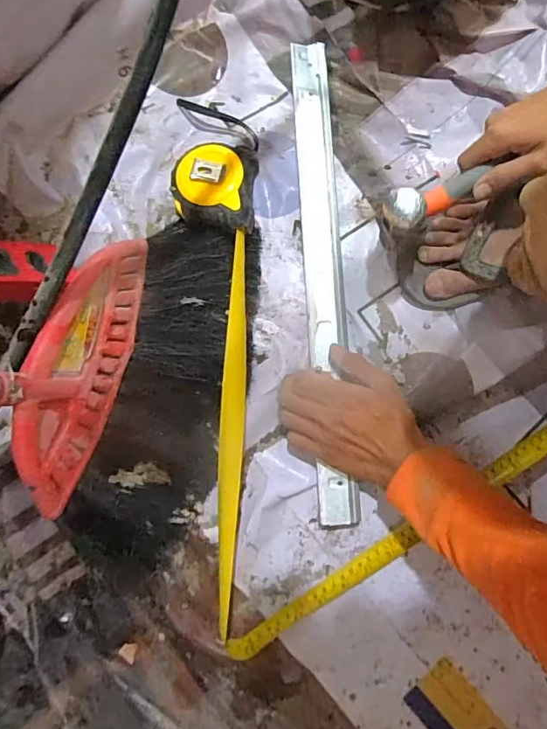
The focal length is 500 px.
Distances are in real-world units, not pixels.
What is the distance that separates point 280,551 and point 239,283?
26.9 cm

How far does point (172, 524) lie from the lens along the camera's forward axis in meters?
0.52

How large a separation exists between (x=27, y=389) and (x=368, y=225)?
0.36 m

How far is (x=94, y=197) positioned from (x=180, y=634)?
409 millimetres

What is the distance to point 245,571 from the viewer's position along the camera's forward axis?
0.53 metres

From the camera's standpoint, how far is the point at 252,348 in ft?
1.73

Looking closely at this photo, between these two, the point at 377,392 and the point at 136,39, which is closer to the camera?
the point at 377,392

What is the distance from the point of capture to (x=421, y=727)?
511 mm

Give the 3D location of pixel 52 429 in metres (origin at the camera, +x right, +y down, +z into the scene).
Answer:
(-0.173, 0.047, 0.431)

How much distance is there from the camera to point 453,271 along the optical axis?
1.634ft

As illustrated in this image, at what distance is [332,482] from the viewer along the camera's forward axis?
504mm

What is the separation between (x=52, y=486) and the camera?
43.1cm

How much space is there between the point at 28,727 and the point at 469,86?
29.63 inches

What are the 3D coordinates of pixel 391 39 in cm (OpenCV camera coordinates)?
(13.6, -37.6, 52.0)

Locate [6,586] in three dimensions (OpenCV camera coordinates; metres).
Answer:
(-0.250, 0.204, 0.544)

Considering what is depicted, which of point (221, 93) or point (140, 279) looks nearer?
point (140, 279)

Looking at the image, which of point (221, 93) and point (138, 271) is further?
point (221, 93)

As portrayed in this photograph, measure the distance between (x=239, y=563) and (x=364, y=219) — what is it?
0.37 meters

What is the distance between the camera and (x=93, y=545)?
476mm

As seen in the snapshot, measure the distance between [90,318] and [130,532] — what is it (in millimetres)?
197

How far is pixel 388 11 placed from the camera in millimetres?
515
